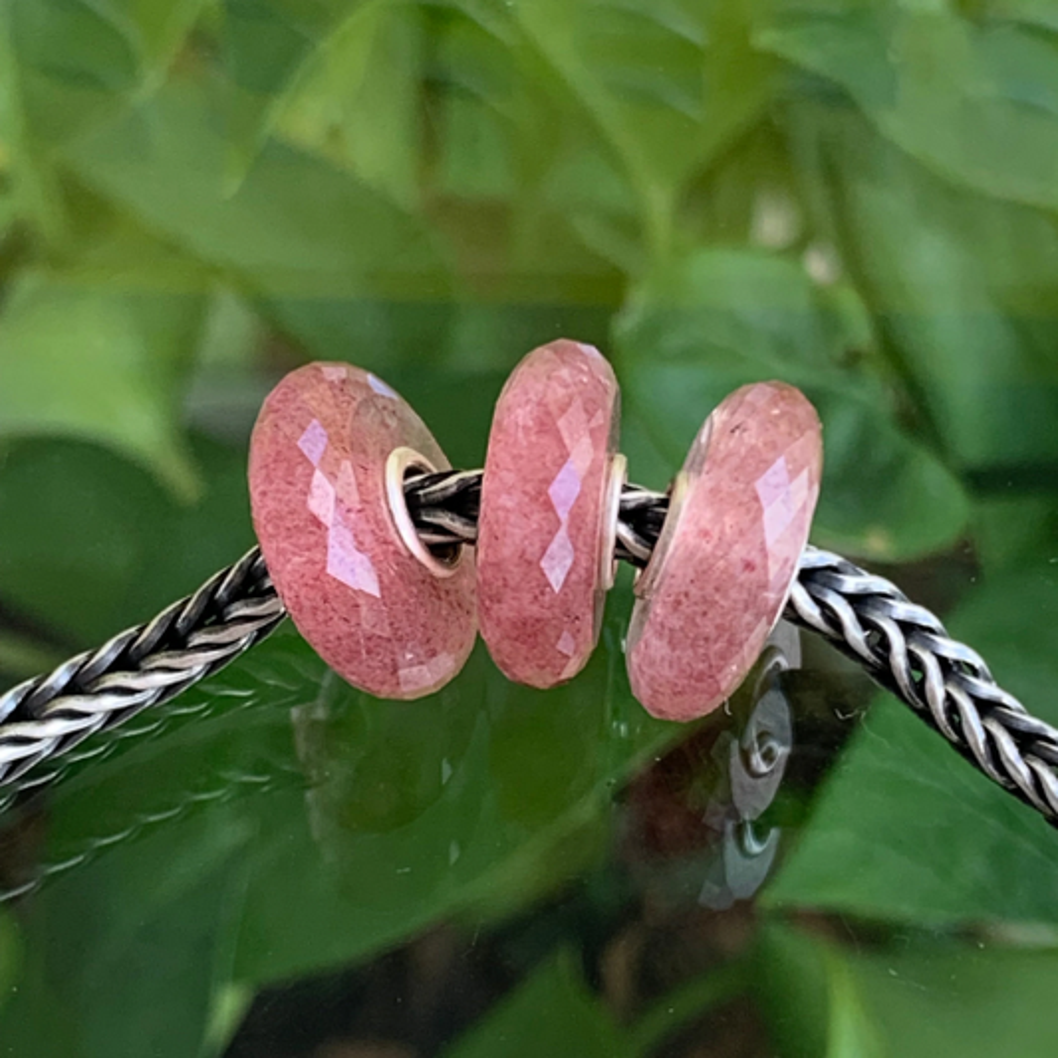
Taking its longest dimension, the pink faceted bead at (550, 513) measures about 13 mm.
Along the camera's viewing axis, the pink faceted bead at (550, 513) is 60 mm out.
